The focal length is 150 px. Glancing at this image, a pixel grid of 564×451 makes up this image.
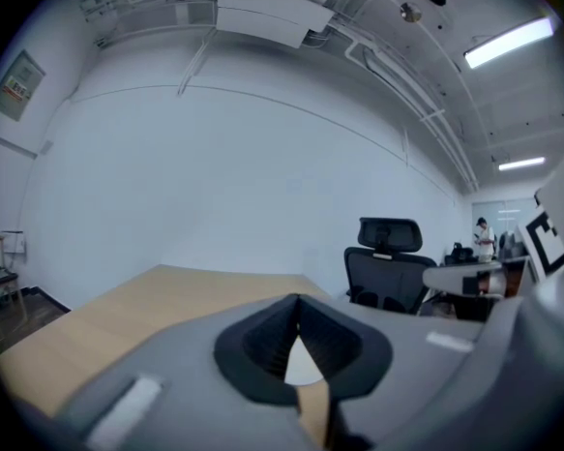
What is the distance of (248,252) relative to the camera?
3.049ft

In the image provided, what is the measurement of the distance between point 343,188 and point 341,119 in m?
0.762

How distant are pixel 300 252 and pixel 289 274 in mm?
176

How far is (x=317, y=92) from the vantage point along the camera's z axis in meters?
1.150

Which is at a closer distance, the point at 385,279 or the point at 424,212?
the point at 385,279

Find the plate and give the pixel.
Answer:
(304, 366)

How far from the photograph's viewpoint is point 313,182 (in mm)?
1082

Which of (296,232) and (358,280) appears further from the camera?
(296,232)

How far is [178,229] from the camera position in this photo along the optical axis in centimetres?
80.9

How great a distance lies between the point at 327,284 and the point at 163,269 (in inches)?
44.65

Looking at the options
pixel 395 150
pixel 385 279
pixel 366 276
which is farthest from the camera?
pixel 395 150

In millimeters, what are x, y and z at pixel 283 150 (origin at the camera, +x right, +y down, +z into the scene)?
(11, -564, 1023)

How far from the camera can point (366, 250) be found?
0.729 meters

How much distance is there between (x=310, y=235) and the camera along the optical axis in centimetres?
105.8

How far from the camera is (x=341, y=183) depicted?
116.2 cm

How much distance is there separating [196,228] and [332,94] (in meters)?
1.827

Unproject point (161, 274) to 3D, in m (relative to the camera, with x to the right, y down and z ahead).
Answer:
(-0.633, 0.254, 0.626)

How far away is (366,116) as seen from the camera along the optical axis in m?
1.336
